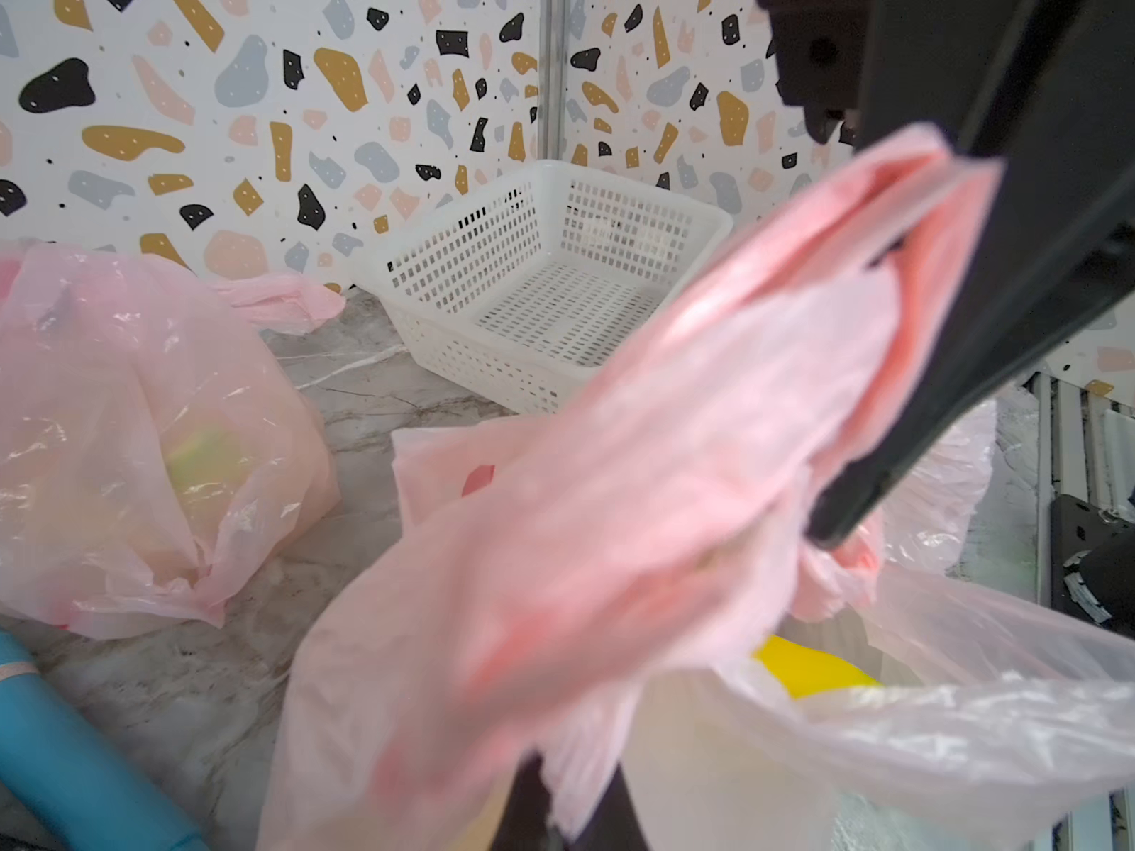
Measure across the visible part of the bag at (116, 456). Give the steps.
Real span ≈ 19.1 cm
Opposite edges: (112, 636), (122, 255)
Span in the image = √((122 − 112)² + (636 − 255)²) = 381 px
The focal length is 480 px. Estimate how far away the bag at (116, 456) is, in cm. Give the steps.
Distance from the camera = focal length × real span ÷ span in the image = 480 × 19.1 ÷ 381 = 24.1 cm
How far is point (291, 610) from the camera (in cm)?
31.5
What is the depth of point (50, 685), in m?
0.263
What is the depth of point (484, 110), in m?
0.655
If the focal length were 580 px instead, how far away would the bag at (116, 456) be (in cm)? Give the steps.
Distance from the camera = focal length × real span ÷ span in the image = 580 × 19.1 ÷ 381 = 29.1 cm
